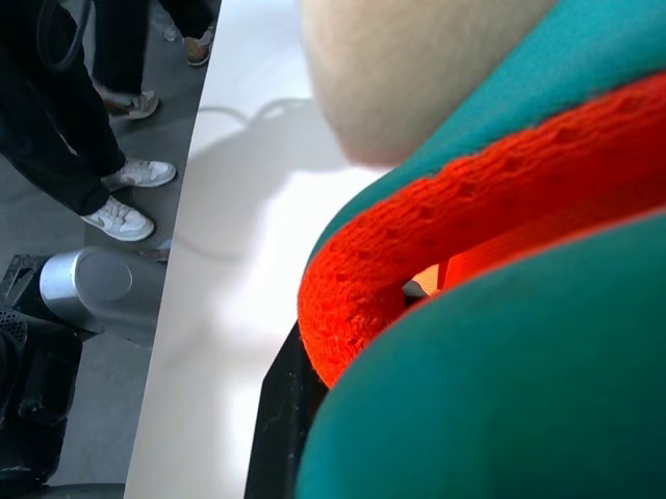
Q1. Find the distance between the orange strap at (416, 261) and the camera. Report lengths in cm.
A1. 5.9cm

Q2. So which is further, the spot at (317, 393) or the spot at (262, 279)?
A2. the spot at (262, 279)

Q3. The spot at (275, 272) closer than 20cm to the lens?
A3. no

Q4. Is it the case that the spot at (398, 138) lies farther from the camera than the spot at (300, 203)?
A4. no

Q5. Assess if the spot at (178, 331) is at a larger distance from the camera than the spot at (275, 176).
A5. no

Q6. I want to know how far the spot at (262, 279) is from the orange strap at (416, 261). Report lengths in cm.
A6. 23.8cm

